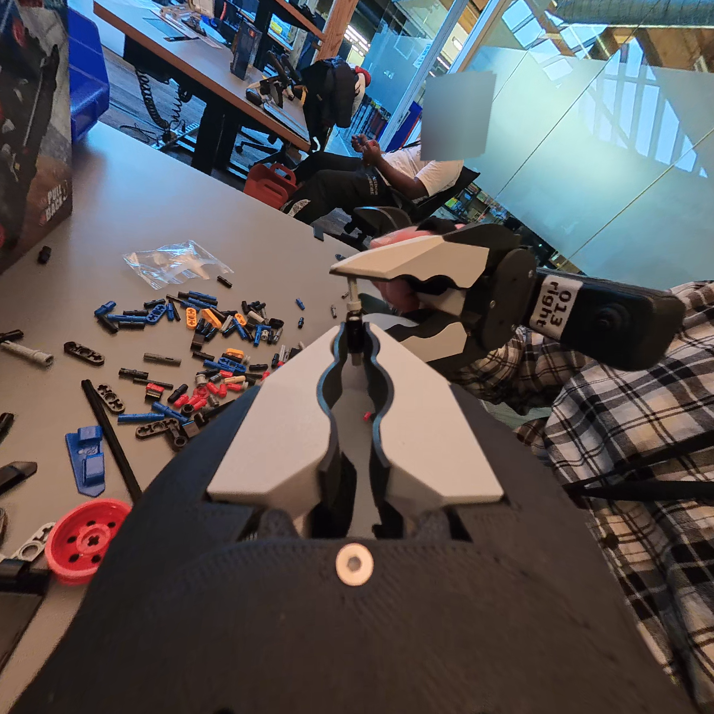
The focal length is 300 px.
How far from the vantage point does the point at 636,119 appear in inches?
81.15

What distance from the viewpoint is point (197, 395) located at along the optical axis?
21.7 centimetres

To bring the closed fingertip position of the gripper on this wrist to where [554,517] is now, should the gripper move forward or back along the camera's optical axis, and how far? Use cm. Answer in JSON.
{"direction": "back", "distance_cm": 9.2}

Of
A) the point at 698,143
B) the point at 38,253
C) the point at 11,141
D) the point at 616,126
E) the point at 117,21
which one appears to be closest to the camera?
the point at 11,141

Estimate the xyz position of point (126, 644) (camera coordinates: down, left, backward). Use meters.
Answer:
(0.039, 0.032, -0.041)

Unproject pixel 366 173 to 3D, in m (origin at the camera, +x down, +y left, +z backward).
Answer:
(-1.085, -0.054, -1.775)

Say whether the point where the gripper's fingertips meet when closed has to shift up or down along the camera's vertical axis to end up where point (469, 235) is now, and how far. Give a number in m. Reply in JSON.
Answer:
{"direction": "up", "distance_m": 0.054}

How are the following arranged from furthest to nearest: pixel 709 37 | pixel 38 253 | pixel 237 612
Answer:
pixel 709 37, pixel 38 253, pixel 237 612

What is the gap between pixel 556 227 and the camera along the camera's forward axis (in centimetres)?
236.8

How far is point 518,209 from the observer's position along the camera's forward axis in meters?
2.630

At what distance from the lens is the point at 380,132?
448.1cm

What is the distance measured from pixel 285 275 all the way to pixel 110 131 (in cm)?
30.0

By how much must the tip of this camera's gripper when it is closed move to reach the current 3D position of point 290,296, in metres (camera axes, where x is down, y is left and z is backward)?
(-0.059, 0.083, -0.218)

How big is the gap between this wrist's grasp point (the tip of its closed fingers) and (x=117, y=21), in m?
1.588

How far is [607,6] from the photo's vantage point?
2.659 metres

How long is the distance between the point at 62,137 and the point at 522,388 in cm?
50.4

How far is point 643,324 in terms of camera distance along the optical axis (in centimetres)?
15.4

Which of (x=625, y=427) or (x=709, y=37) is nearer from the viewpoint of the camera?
(x=625, y=427)

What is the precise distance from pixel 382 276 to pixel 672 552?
28.2 cm

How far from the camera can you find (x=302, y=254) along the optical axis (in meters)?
0.462

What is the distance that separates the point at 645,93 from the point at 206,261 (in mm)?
3269

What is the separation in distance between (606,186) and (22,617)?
3063mm

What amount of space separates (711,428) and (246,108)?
1.557 metres

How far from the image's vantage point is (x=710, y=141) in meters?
1.781

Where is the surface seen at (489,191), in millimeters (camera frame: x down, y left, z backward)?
(-1552, -1246, -2807)

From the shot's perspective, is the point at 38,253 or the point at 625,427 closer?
the point at 38,253

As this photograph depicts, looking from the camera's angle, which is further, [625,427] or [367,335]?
[625,427]
